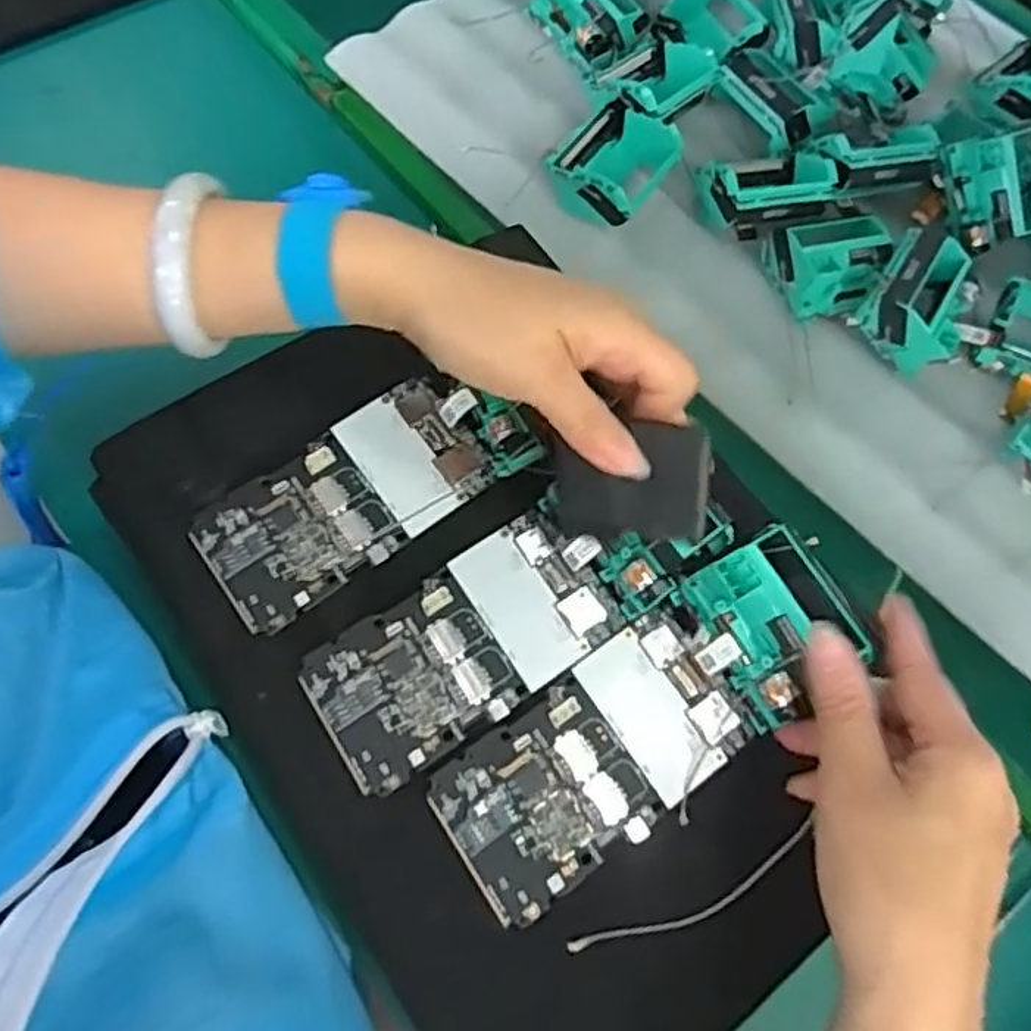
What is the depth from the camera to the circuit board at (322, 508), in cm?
37.4
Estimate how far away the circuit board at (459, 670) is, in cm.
35.2
